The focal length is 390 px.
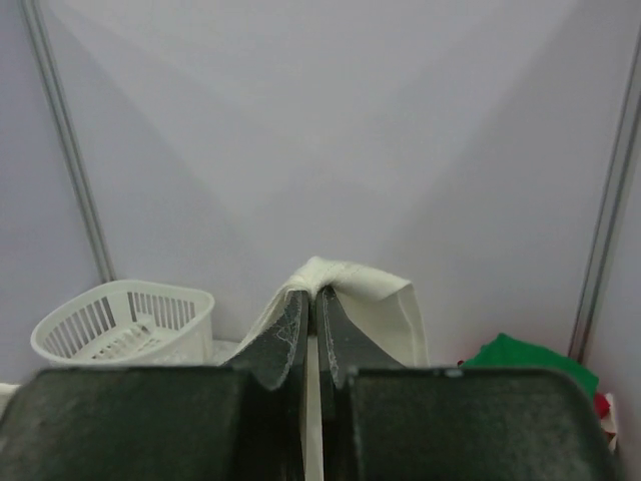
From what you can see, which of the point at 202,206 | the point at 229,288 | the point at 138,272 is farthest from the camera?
the point at 138,272

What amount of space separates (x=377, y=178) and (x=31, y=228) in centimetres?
82.0

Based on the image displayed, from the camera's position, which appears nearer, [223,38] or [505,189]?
[505,189]

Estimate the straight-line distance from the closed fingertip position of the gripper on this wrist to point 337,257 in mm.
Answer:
751

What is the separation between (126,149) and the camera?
95.9cm

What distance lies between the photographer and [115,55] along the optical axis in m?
0.872

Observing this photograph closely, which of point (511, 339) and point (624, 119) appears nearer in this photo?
point (624, 119)

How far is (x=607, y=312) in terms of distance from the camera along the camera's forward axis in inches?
27.65

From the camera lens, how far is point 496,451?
0.030 m

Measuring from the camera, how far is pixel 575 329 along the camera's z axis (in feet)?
2.603

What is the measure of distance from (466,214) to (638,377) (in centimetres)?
37.4

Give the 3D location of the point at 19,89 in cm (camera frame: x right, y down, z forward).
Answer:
(-67.4, -34.2, 87.3)

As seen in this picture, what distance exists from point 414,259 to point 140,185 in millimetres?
695

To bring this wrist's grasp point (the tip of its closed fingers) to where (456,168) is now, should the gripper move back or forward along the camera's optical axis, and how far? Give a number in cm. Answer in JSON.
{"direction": "forward", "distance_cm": 60.3}

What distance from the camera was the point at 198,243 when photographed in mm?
1001

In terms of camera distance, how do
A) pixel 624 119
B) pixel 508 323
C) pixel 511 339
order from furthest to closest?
pixel 508 323 → pixel 511 339 → pixel 624 119

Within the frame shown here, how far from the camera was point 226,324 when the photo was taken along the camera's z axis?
107.5cm

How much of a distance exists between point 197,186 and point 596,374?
0.922 metres

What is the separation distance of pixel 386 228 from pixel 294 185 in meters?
0.220

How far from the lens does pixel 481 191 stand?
754 mm

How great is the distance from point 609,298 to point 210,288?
884 mm

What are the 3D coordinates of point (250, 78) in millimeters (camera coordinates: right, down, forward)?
(-140, -335, 803)

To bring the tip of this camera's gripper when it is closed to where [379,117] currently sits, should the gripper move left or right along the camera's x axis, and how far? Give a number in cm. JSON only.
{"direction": "right", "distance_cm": 11.9}

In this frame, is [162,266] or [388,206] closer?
[388,206]

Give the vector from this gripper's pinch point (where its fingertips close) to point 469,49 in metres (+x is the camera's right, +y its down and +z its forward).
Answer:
(0.263, -0.353, 0.524)

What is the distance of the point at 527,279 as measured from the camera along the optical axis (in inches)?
31.08

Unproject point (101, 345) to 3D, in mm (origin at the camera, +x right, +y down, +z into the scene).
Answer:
(-608, 290, 1087)
